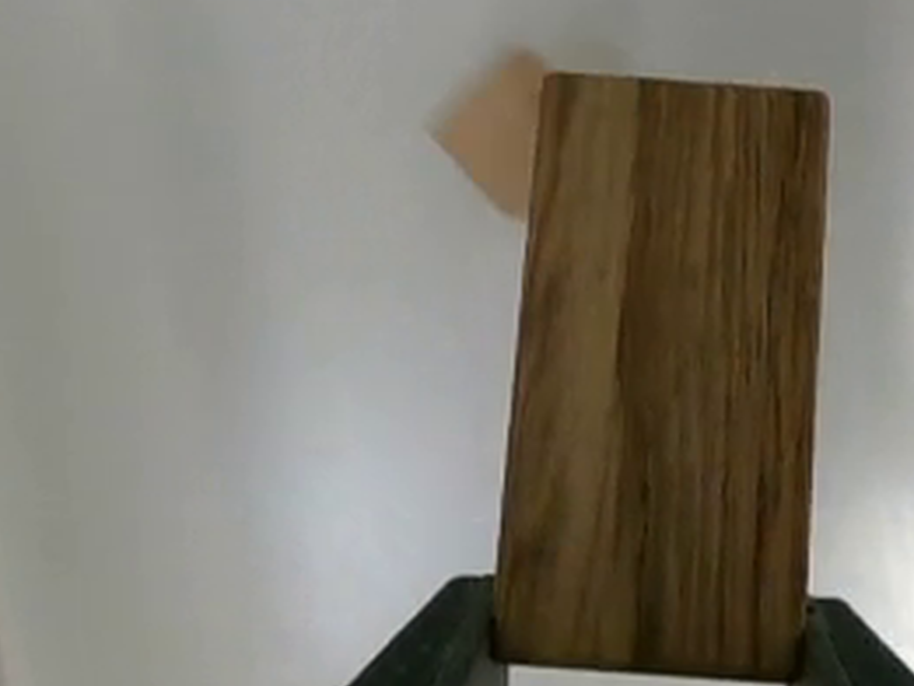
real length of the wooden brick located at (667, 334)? From one end to the other, the wooden brick located at (667, 334) is roughly 58mm.
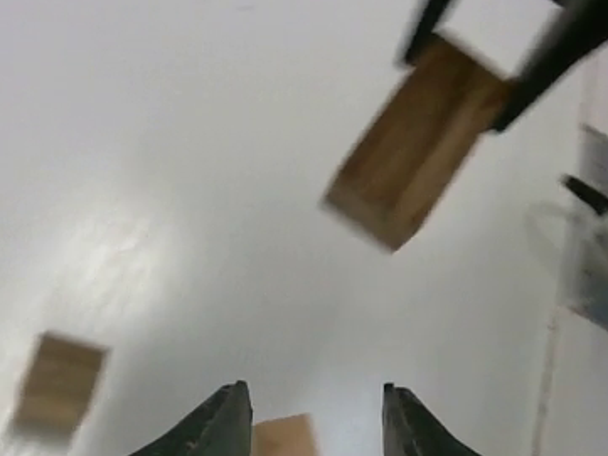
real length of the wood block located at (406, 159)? From one end to the other, the wood block located at (406, 159) is roughly 62mm.
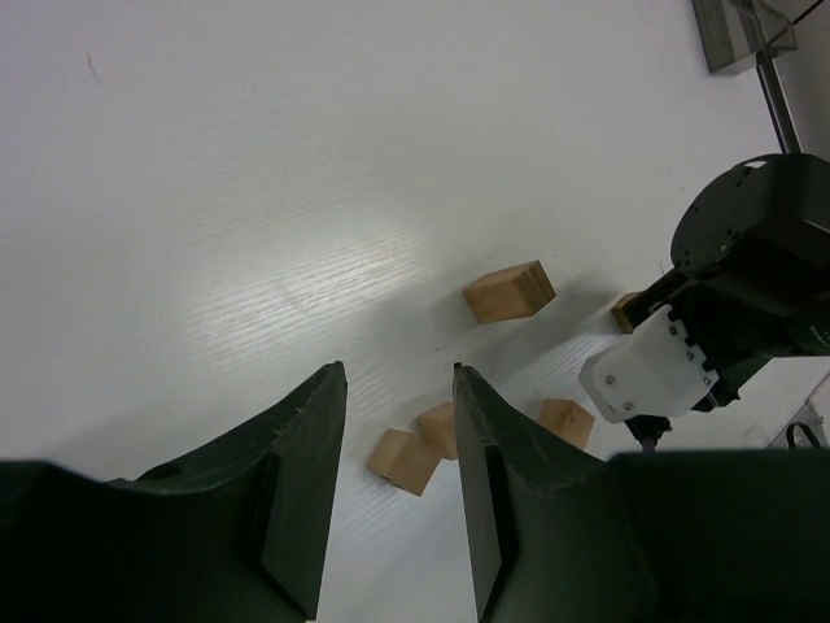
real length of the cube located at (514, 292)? From one end to the other, the cube located at (514, 292) is roughly 62mm.
